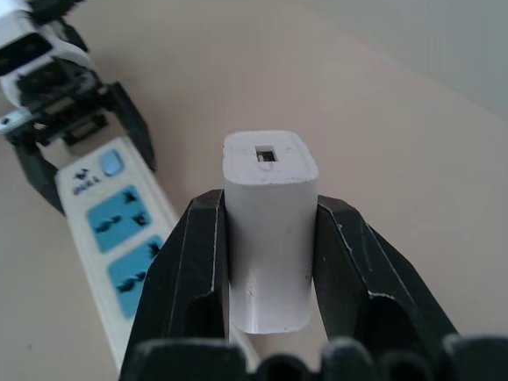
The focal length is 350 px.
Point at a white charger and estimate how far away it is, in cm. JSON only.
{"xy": [268, 224], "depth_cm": 8.1}
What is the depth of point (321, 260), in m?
0.082
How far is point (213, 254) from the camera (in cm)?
6.7
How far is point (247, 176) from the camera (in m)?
0.081
